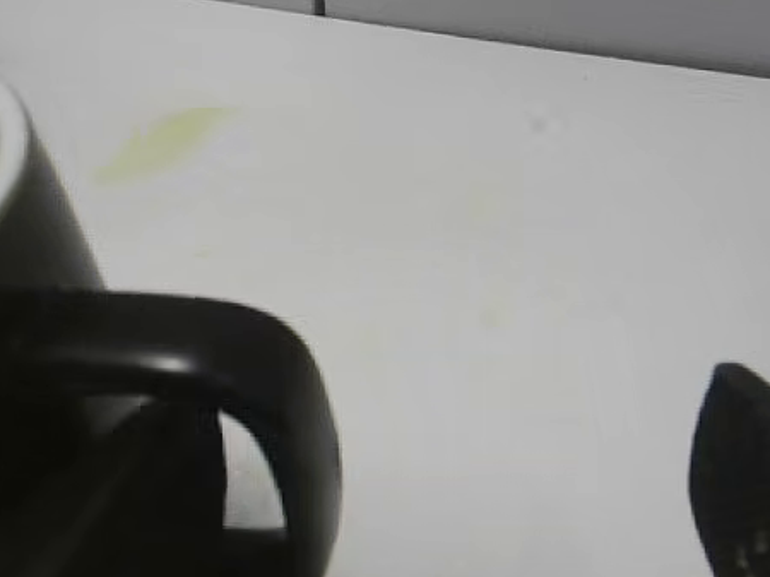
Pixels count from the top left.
Prompt: Horizontal and vertical move so the jaws point at the mug at pixel (x=26, y=338) in millimeters?
Response: Left: 47 millimetres and up: 28 millimetres.

Prompt: What's the range from the camera to the mug at pixel (x=26, y=338) in millimeters?
Response: About 91 millimetres.

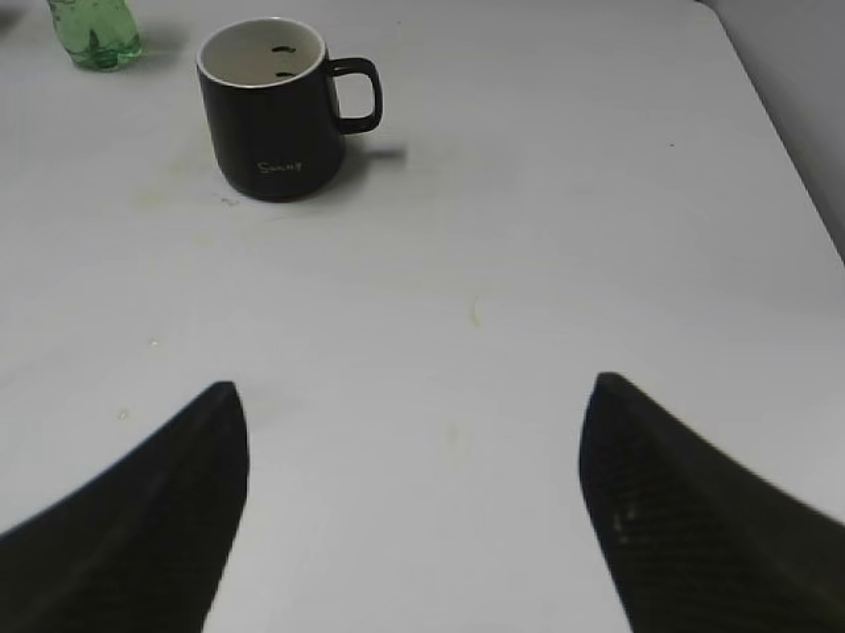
Prompt: Horizontal and vertical move so the jaws point at the mug in millimeters?
Response: Left: 98 millimetres and up: 28 millimetres.

Prompt: What's the range from the camera to the mug in millimeters?
Response: About 449 millimetres.

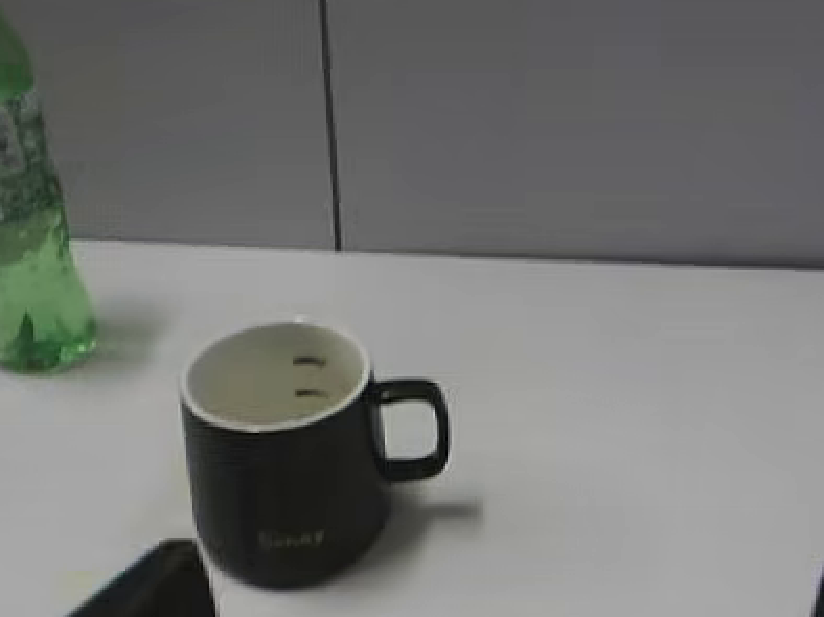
Prompt: What's the range from the camera to the mug in millimeters?
Response: About 413 millimetres.

